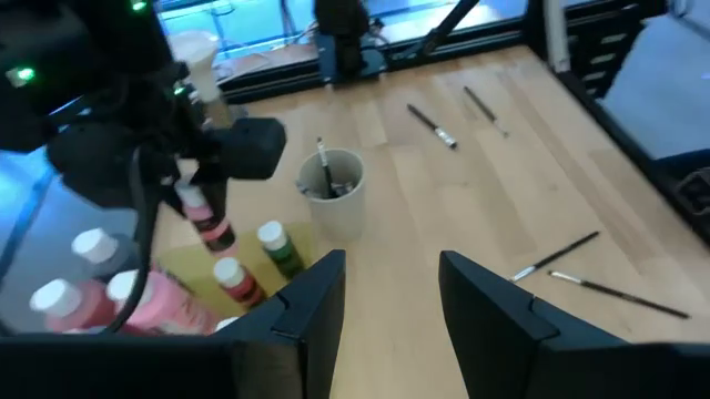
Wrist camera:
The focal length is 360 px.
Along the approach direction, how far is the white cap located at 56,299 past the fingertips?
15.5 centimetres from the fingertips.
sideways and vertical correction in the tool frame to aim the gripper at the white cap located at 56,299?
Shift 26.5 centimetres to the left and 12.3 centimetres down.
